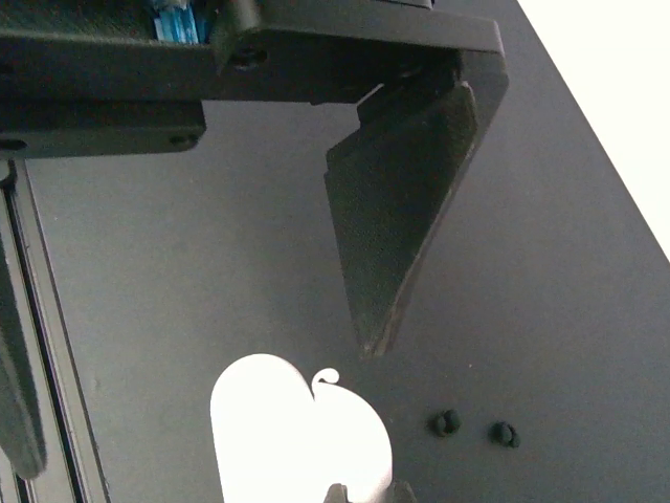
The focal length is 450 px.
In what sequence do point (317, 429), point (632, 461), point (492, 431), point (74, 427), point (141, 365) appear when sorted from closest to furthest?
point (317, 429), point (74, 427), point (141, 365), point (492, 431), point (632, 461)

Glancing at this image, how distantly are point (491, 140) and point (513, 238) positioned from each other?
0.139m

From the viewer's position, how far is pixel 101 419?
342 millimetres

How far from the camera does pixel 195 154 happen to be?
0.445 m

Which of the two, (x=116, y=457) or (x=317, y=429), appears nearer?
(x=317, y=429)

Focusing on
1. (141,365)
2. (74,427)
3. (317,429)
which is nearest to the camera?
(317,429)

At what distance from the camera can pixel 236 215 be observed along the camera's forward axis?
43.6 cm

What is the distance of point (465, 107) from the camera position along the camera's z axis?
105 mm

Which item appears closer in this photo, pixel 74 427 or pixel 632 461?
pixel 74 427

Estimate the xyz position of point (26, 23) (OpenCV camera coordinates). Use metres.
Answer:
(-0.047, -0.034, 0.071)

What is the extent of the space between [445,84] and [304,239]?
349 mm

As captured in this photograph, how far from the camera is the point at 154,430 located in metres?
0.351

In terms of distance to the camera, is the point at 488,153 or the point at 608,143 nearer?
the point at 488,153

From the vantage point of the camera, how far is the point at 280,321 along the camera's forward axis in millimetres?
412

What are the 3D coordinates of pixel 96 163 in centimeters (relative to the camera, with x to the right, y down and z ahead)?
(-21.1, -7.8, 41.2)

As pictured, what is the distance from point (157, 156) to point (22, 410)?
1.263 feet

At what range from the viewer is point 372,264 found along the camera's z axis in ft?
0.449

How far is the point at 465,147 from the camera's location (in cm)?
10.6

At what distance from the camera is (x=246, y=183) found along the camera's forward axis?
452mm

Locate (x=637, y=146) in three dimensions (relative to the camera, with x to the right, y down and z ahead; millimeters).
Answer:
(447, -156, 643)

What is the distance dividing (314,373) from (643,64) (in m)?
0.617

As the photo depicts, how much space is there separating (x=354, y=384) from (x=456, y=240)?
0.667 feet

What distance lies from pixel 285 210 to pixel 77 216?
179 mm
